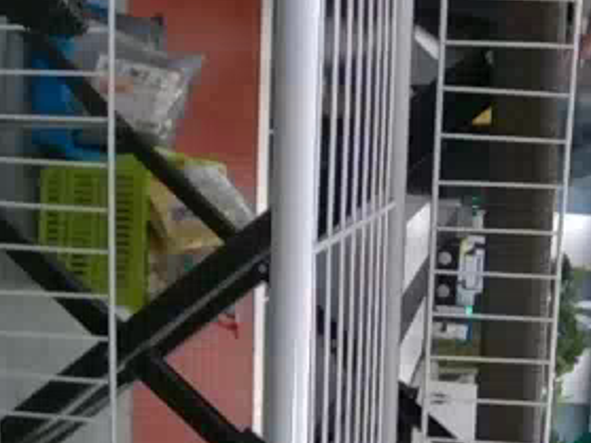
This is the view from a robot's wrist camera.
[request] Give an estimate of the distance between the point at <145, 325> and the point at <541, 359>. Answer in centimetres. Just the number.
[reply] 35.0
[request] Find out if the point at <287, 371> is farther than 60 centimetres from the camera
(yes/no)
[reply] no
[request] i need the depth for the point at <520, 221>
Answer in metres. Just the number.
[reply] 0.478
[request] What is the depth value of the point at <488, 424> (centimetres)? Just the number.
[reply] 49.9
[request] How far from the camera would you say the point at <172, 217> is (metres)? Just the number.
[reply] 1.296
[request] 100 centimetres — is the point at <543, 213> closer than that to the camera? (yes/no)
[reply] yes
